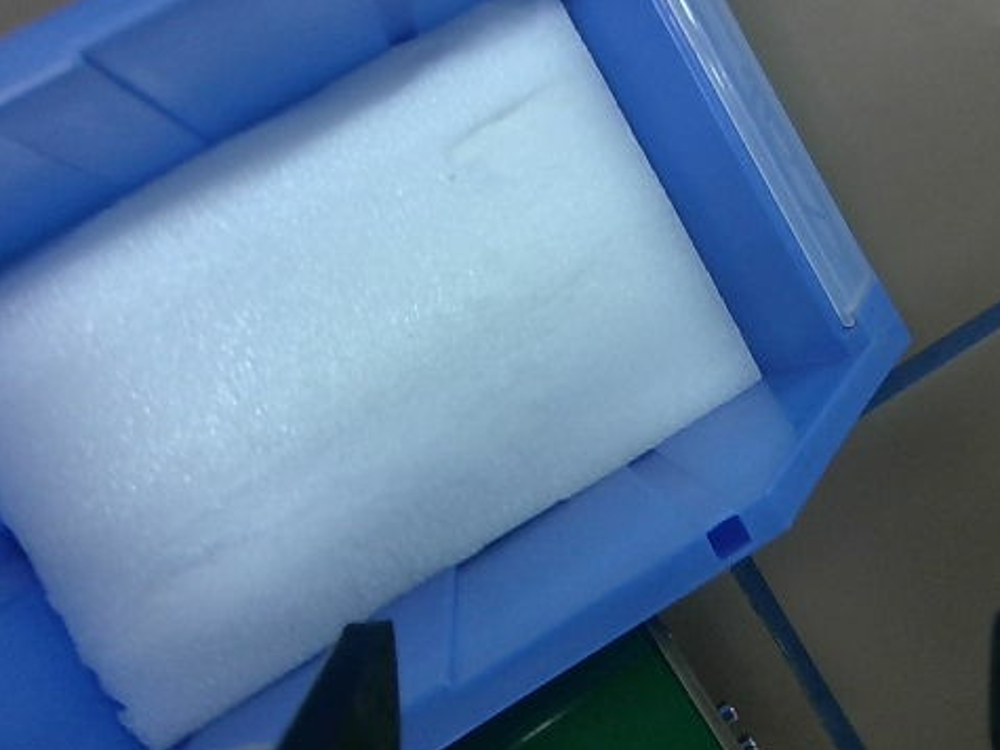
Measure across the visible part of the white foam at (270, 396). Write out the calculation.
Real size ≈ 25.2 cm
Edges: (26, 545), (647, 168)
Size in the image = √((647 − 26)² + (545 − 168)²) = 726 px
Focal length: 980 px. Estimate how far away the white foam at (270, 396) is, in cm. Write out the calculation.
Distance from the camera = focal length × real size / size in the image = 980 × 25.2 / 726 = 34.0 cm
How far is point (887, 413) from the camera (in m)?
0.41
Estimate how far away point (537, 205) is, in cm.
36.1
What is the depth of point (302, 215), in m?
0.35
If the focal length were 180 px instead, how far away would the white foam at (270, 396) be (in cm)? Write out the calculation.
Distance from the camera = focal length × real size / size in the image = 180 × 25.2 / 726 = 6.2 cm
